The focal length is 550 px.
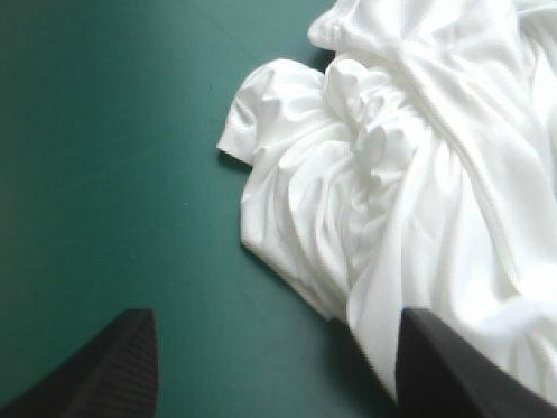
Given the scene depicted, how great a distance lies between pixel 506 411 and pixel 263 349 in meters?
0.178

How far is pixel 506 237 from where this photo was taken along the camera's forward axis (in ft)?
0.715

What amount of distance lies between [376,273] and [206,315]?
0.276 ft

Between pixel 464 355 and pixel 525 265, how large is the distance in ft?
0.457

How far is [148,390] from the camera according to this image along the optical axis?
0.369ft

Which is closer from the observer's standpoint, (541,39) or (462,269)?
(462,269)

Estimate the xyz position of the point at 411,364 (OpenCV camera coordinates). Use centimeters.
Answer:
(2.6, 3.0, 10.9)

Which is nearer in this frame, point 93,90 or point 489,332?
point 489,332

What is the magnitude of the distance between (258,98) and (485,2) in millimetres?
122

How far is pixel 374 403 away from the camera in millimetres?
245

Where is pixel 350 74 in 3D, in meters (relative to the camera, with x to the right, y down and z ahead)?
(0.035, -0.066, 0.271)

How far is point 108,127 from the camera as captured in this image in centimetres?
29.7

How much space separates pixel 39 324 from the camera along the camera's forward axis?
248 millimetres

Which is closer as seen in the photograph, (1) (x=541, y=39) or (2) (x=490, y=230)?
(2) (x=490, y=230)

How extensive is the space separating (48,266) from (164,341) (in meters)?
0.066

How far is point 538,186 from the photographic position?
0.747 feet

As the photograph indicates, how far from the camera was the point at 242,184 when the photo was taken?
0.943ft

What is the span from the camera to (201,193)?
283mm

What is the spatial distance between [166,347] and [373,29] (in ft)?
0.623

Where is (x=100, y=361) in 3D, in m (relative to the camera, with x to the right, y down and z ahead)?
(-0.029, 0.025, 0.092)

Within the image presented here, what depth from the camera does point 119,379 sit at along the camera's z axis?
0.095m
